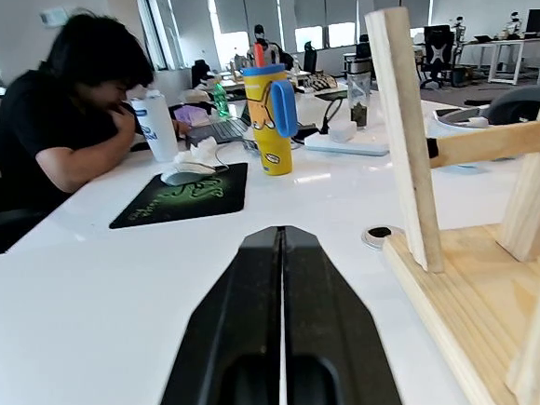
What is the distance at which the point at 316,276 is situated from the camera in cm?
6.7

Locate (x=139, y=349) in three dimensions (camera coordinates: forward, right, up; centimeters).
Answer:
(26.3, -12.3, -13.8)

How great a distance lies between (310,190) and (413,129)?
32.8cm

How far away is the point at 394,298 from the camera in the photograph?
0.270 meters

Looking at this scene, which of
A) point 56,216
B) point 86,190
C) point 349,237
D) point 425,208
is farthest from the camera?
point 86,190

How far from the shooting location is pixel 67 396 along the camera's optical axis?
0.230 meters

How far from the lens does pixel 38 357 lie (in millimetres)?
269

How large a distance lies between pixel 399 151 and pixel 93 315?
0.351 m

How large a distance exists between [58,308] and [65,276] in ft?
0.231

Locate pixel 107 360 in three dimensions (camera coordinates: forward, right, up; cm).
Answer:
(25.7, -14.9, -14.5)

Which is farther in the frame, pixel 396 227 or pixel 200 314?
pixel 396 227

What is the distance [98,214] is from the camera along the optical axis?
56.3 cm

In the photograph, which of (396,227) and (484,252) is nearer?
(484,252)

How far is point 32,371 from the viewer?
0.255 m

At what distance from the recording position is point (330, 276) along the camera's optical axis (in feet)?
0.220

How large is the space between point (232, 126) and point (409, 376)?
1060 millimetres

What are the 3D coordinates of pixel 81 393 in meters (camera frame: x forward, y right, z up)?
(0.231, -0.157, -0.159)

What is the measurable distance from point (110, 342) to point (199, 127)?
1.034 m

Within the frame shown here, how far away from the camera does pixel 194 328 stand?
0.058 meters

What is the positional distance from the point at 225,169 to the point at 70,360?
506 millimetres

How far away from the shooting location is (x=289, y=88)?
524 mm

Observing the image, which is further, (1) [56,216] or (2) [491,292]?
(1) [56,216]

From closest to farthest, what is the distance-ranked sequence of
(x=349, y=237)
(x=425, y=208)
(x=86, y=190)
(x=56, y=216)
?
(x=425, y=208), (x=349, y=237), (x=56, y=216), (x=86, y=190)
